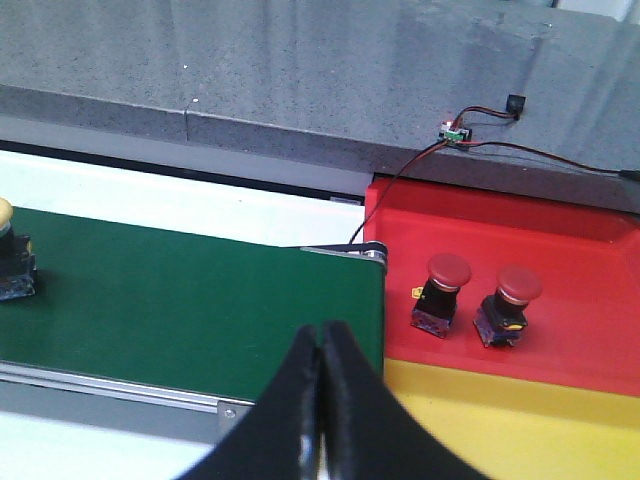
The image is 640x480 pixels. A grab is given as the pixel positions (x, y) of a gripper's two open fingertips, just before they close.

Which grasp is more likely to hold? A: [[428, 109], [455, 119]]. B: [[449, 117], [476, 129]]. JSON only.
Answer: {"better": "B", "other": "misses"}

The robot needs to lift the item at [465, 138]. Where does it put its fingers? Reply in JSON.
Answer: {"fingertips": [[451, 118], [475, 127]]}

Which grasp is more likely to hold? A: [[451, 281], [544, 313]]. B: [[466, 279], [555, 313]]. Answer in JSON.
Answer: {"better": "B", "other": "blocked"}

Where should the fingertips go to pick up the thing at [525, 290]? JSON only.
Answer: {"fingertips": [[476, 287], [541, 320]]}

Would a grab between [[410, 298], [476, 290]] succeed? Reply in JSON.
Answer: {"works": true}

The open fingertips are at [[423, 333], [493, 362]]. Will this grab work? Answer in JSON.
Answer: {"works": false, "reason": "misses"}

